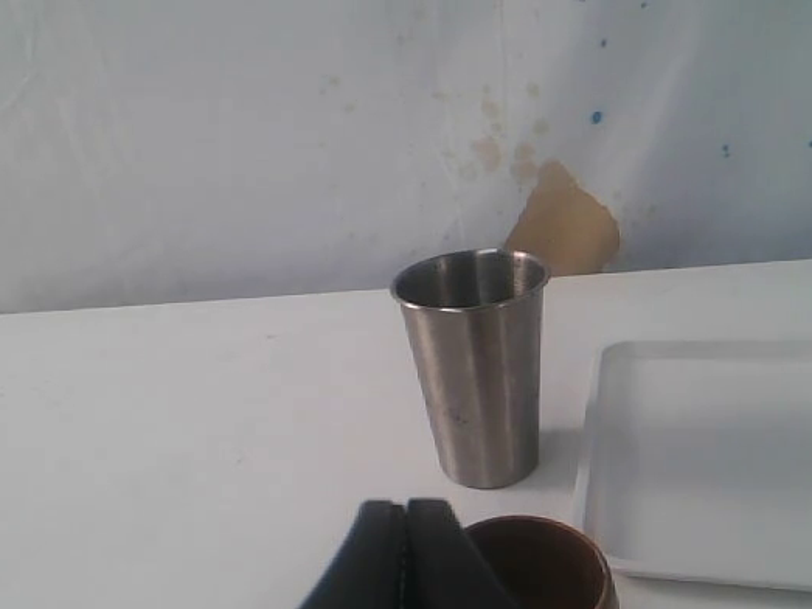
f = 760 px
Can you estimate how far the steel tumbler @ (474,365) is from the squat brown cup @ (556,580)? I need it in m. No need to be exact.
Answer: Just about 0.12 metres.
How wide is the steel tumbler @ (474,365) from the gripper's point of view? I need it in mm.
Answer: It's about 66 millimetres across.
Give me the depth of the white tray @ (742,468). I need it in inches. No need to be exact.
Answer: The depth is 16 inches.
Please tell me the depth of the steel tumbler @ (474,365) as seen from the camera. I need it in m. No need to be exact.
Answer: Maybe 0.38 metres.
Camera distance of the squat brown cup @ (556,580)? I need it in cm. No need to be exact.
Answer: Depth: 29 centimetres.
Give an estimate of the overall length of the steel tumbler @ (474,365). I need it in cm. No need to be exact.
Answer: Somewhere around 14 centimetres.
